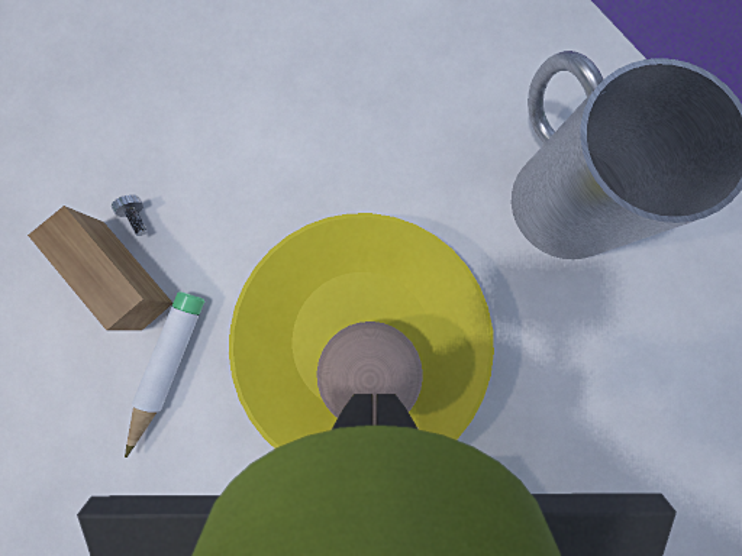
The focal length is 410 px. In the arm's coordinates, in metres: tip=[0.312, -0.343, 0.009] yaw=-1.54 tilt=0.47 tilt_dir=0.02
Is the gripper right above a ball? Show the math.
Ball: at (368, 367)
Where the gripper would land: (373, 377)
Error right in the picture ≈ -0.002 m
Error up in the picture ≈ 0.005 m
Picture right, in the arm's axes = (cos(yaw), sin(yaw)) = (cos(-1.54), sin(-1.54)) = (0.031, -1.000)
Picture up, in the arm's axes = (-sin(yaw), cos(yaw)) = (1.000, 0.031)
Move = error right * picture right + error up * picture up = -0.002 * (0.031, -1.000) + 0.005 * (1.000, 0.031) = (0.005, 0.002) m
New position = tip + move = (0.312, -0.343) + (0.005, 0.002) = (0.317, -0.341) m
Distance to move = sqrt(0.005^2 + 0.002^2) = 0.005 m
Lined up (within 0.02 m)? 0.005 < 0.02, so yes
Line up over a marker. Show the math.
Marker: at (163, 365)
Where the gripper would land: (373, 377)
Error right in the picture ≈ -0.136 m
Error up in the picture ≈ 0.003 m
Picture right, in the arm's axes = (cos(yaw), sin(yaw)) = (cos(-1.54), sin(-1.54)) = (0.031, -1.000)
Picture up, in the arm's axes = (-sin(yaw), cos(yaw)) = (1.000, 0.031)
Move = error right * picture right + error up * picture up = -0.136 * (0.031, -1.000) + 0.003 * (1.000, 0.031) = (-0.001, 0.136) m
New position = tip + move = (0.312, -0.343) + (-0.001, 0.136) = (0.311, -0.207) m
Distance to move = sqrt((-0.001)^2 + 0.136^2) = 0.136 m
Lined up before the move (within 0.02 m)? 0.136 >= 0.02, so no
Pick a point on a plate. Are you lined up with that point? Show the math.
Plate: at (344, 291)
Where the gripper would land: (373, 377)
Error right in the picture ≈ -0.019 m
Error up in the picture ≈ 0.052 m
Picture right, in the arm's axes = (cos(yaw), sin(yaw)) = (cos(-1.54), sin(-1.54)) = (0.031, -1.000)
Picture up, in the arm's axes = (-sin(yaw), cos(yaw)) = (1.000, 0.031)
Move = error right * picture right + error up * picture up = -0.019 * (0.031, -1.000) + 0.052 * (1.000, 0.031) = (0.051, 0.021) m
New position = tip + move = (0.312, -0.343) + (0.051, 0.021) = (0.363, -0.322) m
Distance to move = sqrt(0.051^2 + 0.021^2) = 0.055 m
Lined up (within 0.02 m)? 0.055 >= 0.02, so no
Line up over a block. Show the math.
Block: at (100, 270)
Where the gripper would land: (373, 377)
Error right in the picture ≈ -0.166 m
Error up in the picture ≈ 0.063 m
Picture right, in the arm's axes = (cos(yaw), sin(yaw)) = (cos(-1.54), sin(-1.54)) = (0.031, -1.000)
Picture up, in the arm's axes = (-sin(yaw), cos(yaw)) = (1.000, 0.031)
Move = error right * picture right + error up * picture up = -0.166 * (0.031, -1.000) + 0.063 * (1.000, 0.031) = (0.058, 0.168) m
New position = tip + move = (0.312, -0.343) + (0.058, 0.168) = (0.370, -0.175) m
Distance to move = sqrt(0.058^2 + 0.168^2) = 0.178 m
Lined up before the move (within 0.02 m)? 0.178 >= 0.02, so no
